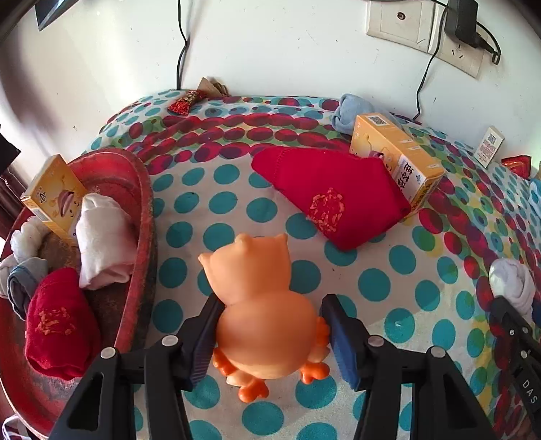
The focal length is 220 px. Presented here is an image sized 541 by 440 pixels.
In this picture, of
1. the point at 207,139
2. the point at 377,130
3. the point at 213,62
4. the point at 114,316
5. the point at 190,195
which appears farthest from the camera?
the point at 213,62

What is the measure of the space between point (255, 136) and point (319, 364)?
22.4 cm

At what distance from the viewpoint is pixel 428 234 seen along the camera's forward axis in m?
0.15

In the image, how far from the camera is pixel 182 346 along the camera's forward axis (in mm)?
68

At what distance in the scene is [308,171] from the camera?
0.463 ft

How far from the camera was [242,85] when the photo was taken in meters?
0.30

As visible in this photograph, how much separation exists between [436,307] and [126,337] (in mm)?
201

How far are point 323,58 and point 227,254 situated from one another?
0.29 metres

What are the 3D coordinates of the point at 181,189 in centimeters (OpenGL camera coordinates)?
(-8.4, 2.9, -19.6)

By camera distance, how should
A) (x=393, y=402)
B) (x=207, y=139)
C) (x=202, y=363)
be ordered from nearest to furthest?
(x=393, y=402) → (x=202, y=363) → (x=207, y=139)

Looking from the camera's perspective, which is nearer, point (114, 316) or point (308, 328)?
point (308, 328)

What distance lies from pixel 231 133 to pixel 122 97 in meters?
0.33

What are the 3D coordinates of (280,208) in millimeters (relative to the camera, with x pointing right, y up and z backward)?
(8, 9, -176)

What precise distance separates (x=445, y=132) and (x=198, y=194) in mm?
367

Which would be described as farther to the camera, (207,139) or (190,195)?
(207,139)

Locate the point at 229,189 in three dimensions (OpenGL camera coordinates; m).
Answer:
(-0.036, 0.027, -0.191)

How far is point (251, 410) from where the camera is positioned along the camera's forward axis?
9.3 cm

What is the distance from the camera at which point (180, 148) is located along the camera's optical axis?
236 mm

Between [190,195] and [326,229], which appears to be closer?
[326,229]

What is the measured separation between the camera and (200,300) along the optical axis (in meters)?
0.14

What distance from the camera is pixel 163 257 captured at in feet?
0.51

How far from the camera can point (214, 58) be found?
0.27 metres

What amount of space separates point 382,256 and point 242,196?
0.12 metres
